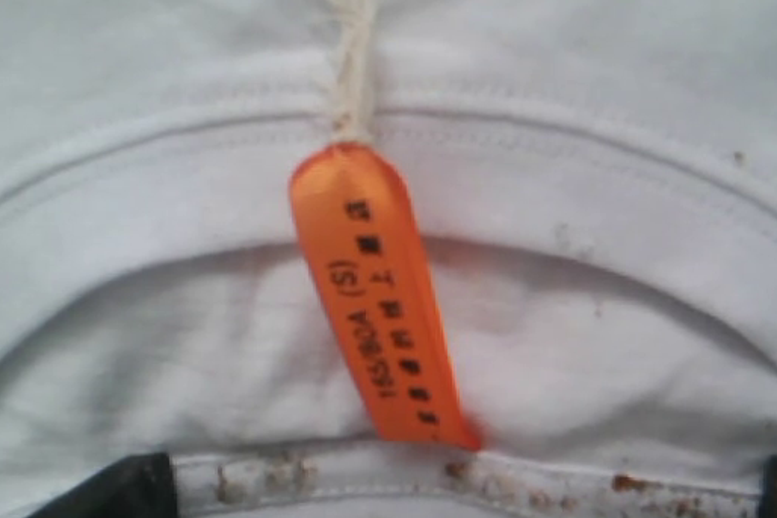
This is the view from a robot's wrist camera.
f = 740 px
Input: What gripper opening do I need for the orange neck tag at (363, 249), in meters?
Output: 0.015 m
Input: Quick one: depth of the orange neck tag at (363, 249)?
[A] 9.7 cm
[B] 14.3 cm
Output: [A] 9.7 cm
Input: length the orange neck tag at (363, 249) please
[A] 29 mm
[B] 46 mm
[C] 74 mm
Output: [B] 46 mm
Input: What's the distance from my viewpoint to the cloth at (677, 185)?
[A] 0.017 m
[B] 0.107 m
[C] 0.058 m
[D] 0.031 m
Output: [B] 0.107 m
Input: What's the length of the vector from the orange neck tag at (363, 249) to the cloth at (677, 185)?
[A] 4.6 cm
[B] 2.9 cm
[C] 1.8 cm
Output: [A] 4.6 cm
